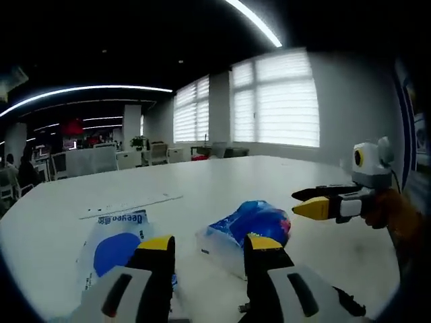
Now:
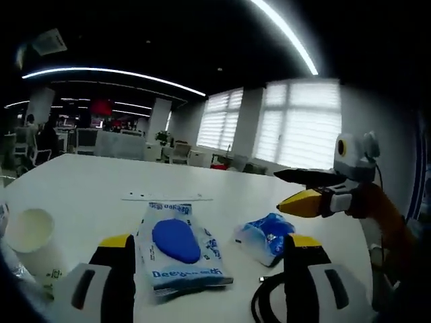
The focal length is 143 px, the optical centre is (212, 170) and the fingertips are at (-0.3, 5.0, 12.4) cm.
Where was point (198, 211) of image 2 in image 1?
[158, 216]
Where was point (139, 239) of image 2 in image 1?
[77, 267]
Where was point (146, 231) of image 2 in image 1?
[87, 256]
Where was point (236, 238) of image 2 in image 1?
[201, 247]
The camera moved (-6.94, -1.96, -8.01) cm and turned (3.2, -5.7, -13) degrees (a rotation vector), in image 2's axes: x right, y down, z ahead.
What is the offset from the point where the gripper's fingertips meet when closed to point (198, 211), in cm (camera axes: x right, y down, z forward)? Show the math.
Match in image 1: (158, 216)
Lens distortion: too large to triangulate
Depth by eye ≈ 37.0 cm
Right of the camera ≈ -3.8 cm
Down from the camera ≈ 10.9 cm
Offset = (right, down, depth) − fingertips = (-3.8, 10.9, 37.0) − (-0.3, 5.0, 12.4) = (-3.5, 5.9, 24.6) cm
Between the fingers? no
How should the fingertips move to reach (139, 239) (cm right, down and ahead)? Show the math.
Match in image 1: (77, 267)
Lens distortion: too large to triangulate
Depth by eye ≈ 17.5 cm
Right of the camera ≈ -10.8 cm
Down from the camera ≈ 10.2 cm
Offset = (right, down, depth) − fingertips = (-10.8, 10.2, 17.5) − (-0.3, 5.0, 12.4) = (-10.5, 5.2, 5.1) cm
Between the fingers? no
